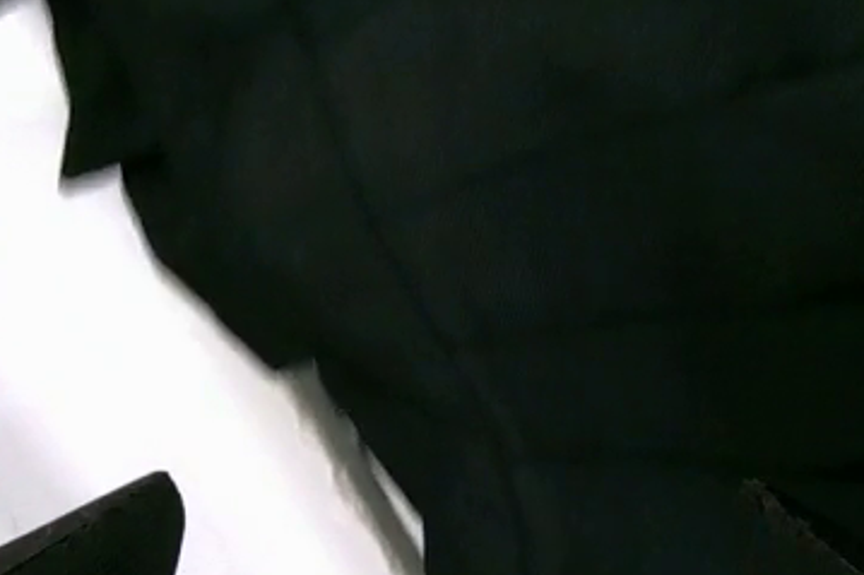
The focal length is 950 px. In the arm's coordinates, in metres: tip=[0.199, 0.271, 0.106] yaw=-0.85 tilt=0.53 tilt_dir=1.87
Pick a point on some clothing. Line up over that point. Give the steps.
Clothing: pixel (638, 140)
Where the gripper would land: (636, 266)
Offset right in the image ≈ -0.003 m
Offset up in the image ≈ 0.027 m
Image right, in the arm's axes = (cos(yaw), sin(yaw)) = (cos(-0.85), sin(-0.85)) = (0.660, -0.751)
Image up, in the arm's axes = (-sin(yaw), cos(yaw)) = (0.751, 0.660)
Move = offset right × image right + offset up × image up = -0.003 × (0.660, -0.751) + 0.027 × (0.751, 0.660) = (0.018, 0.020) m
Goal = tip + move = (0.199, 0.271) + (0.018, 0.020) = (0.217, 0.291) m
Length of the move = √(0.018² + 0.020²) = 0.027 m
Already lined up (within 0.02 m)? 0.027 ≥ 0.02, so no
